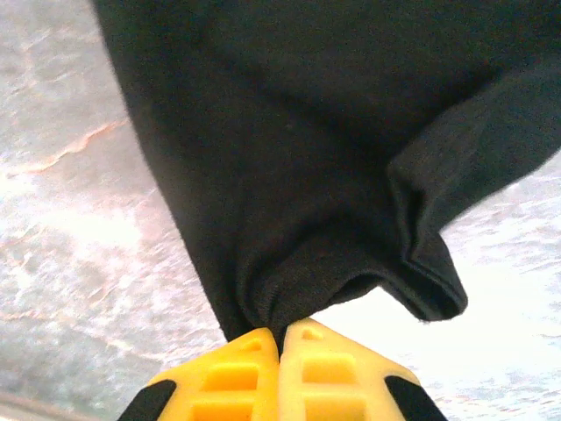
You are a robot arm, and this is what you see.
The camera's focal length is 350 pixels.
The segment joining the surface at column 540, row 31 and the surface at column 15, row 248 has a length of 24cm.
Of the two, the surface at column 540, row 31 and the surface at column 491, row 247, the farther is the surface at column 491, row 247.
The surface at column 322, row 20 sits 13cm from the camera.
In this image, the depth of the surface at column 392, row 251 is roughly 13cm.
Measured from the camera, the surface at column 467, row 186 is 13cm away.
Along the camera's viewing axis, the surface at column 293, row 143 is 14cm out.
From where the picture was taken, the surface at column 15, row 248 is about 17cm away.
